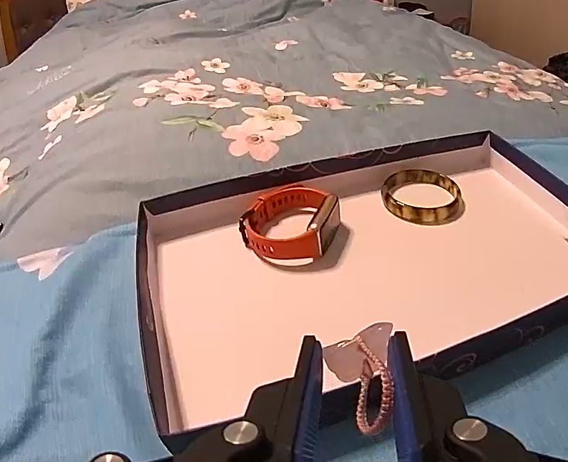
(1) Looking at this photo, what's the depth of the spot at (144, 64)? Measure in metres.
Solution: 0.863 metres
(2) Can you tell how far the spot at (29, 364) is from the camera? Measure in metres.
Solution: 0.224 metres
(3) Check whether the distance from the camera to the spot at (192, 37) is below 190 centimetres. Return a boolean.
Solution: true
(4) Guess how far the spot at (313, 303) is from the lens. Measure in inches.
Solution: 10.1 inches
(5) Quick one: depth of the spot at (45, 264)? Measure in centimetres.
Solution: 30.4 centimetres
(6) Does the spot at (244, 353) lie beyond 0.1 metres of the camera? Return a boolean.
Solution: true
